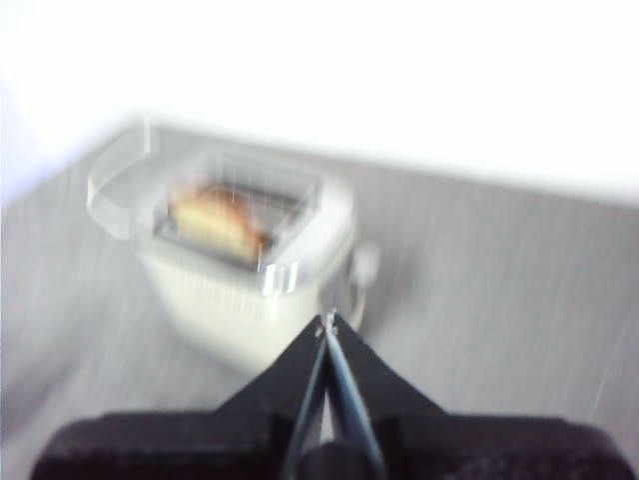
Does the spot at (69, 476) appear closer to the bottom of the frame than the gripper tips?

yes

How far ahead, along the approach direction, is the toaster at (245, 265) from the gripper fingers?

29.4cm

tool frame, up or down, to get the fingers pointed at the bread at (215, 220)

down

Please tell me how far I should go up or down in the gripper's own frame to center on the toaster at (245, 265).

down by 11.1cm

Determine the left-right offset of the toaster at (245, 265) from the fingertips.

left by 8.0cm

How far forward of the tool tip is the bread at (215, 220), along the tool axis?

33.0cm

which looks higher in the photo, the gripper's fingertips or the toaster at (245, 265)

the toaster at (245, 265)

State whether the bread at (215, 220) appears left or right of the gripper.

left

